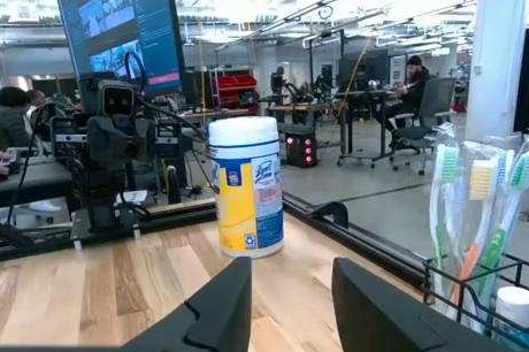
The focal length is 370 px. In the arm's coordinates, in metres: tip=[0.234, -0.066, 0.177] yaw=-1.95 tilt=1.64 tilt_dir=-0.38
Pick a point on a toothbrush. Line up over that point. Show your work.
Toothbrush: pixel (446, 159)
Where the gripper would land: below the picture
Offset right in the picture: about 0.133 m
Offset up in the picture: about 0.184 m
Picture right, in the arm's axes = (cos(yaw), sin(yaw)) = (cos(-1.95), sin(-1.95)) = (-0.370, -0.929)
Picture up, in the arm's axes = (-sin(yaw), cos(yaw)) = (0.929, -0.370)
Move = offset right * picture right + offset up * picture up = 0.133 * (-0.370, -0.929) + 0.184 * (0.929, -0.370) = (0.122, -0.192) m
Target = tip + move = (0.234, -0.066) + (0.122, -0.192) = (0.356, -0.258) m
Length of the move = sqrt(0.122^2 + (-0.192)^2) = 0.227 m
Lined up already (within 0.02 m)? 0.227 >= 0.02, so no
